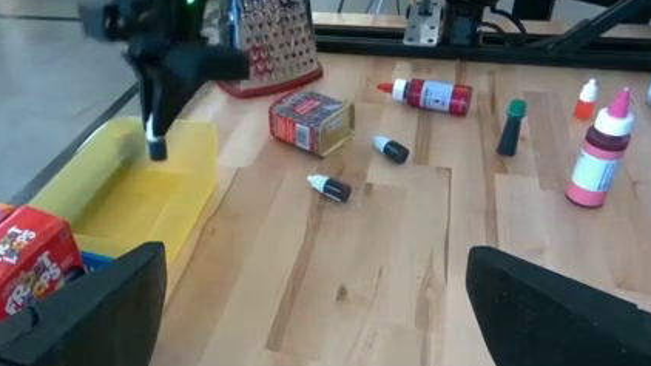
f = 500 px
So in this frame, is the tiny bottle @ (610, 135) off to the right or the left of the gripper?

Right

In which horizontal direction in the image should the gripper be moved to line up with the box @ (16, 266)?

Left

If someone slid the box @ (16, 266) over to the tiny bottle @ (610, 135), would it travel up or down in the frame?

Up

